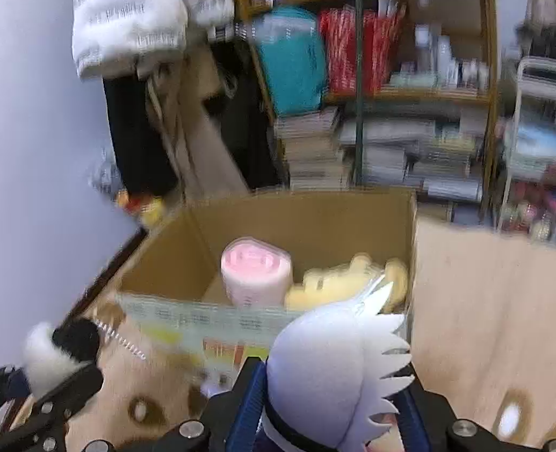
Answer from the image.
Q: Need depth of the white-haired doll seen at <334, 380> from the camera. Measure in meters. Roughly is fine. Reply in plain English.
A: The white-haired doll seen at <334, 380> sits 0.09 m from the camera.
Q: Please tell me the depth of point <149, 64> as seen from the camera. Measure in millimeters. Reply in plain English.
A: From the viewpoint of this photo, point <149, 64> is 834 mm away.
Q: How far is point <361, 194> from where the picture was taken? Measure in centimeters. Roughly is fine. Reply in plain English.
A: In this image, the depth of point <361, 194> is roughly 29 cm.
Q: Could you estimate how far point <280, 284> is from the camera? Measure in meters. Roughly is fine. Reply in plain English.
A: The depth of point <280, 284> is 0.32 m.
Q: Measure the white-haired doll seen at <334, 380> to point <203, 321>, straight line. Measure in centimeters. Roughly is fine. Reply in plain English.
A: As the crow flies, the white-haired doll seen at <334, 380> to point <203, 321> is 17 cm.
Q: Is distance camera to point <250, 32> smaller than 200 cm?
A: yes
